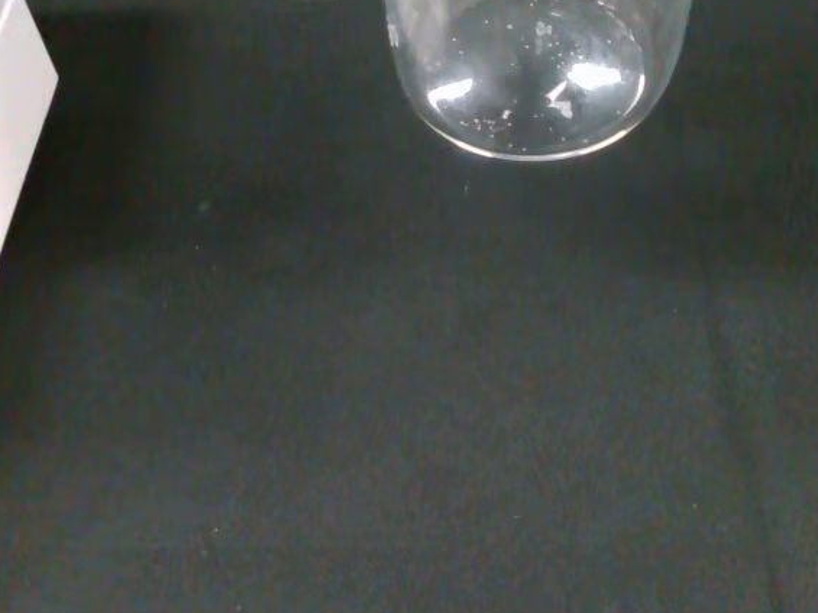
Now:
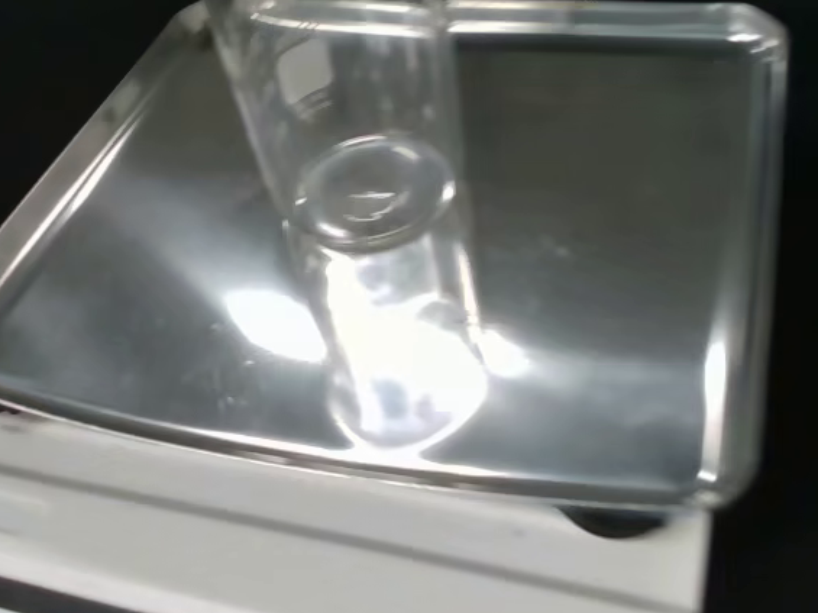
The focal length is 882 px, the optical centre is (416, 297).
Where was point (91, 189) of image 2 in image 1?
out of view
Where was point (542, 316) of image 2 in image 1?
out of view
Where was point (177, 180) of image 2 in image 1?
out of view
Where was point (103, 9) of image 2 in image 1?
out of view
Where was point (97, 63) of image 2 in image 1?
out of view
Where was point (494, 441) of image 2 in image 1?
out of view
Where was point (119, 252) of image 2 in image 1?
out of view
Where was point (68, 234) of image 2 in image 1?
out of view
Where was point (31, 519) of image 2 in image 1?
out of view
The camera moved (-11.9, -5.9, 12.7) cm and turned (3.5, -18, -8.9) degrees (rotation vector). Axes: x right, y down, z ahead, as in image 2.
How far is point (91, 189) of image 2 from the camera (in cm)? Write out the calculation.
Match in image 1: out of view, so can't triangulate
Estimated depth ≈ 25.4 cm
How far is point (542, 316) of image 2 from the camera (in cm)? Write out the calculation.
Match in image 1: out of view, so can't triangulate
Estimated depth ≈ 19.9 cm
